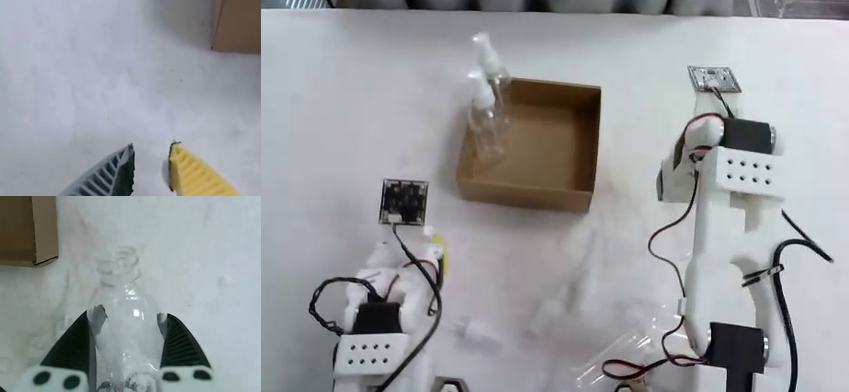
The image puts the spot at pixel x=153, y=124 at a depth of 0.166 m.
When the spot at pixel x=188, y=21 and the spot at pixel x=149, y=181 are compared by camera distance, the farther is the spot at pixel x=188, y=21.
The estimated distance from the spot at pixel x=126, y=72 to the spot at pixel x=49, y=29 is 0.060 m.
